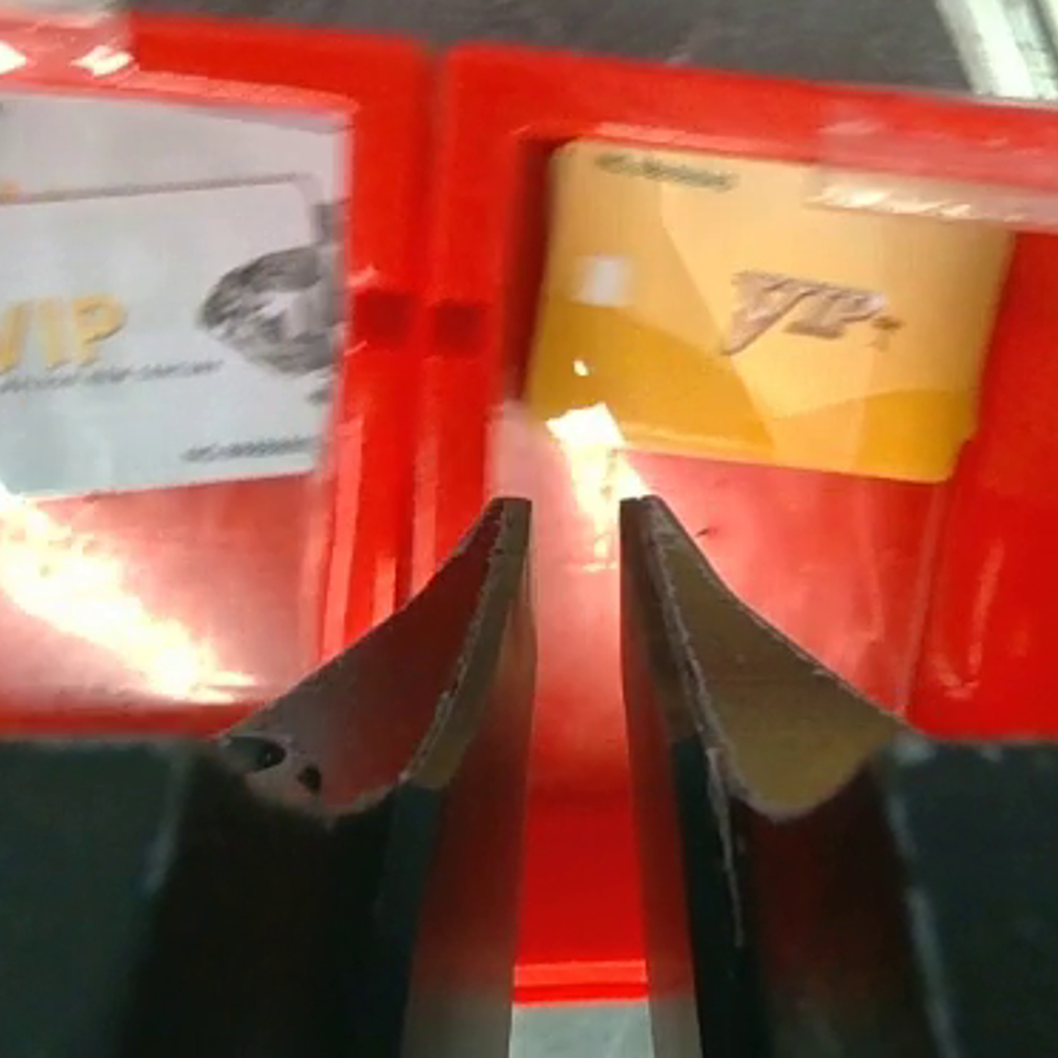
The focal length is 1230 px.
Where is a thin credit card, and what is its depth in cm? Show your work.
Position in the image: (86, 345)
Opposite edges: (66, 201), (90, 492)
Size in the image = √((90 - 66)² + (492 - 201)²) = 292 px
True size ≈ 5.4 cm
Distance from the camera = focal length × true size / size in the image = 1230 × 5.4 / 292 = 22.7 cm
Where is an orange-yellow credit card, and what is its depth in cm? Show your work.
Position in the image: (766, 319)
Opposite edges: (543, 285), (987, 337)
Size in the image = √((987 - 543)² + (337 - 285)²) = 447 px
True size ≈ 8.6 cm
Distance from the camera = focal length × true size / size in the image = 1230 × 8.6 / 447 = 23.7 cm
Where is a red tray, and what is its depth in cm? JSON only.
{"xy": [999, 590], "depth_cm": 23.2}
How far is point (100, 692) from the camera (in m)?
0.243
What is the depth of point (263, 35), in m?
0.149
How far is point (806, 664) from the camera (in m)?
0.092
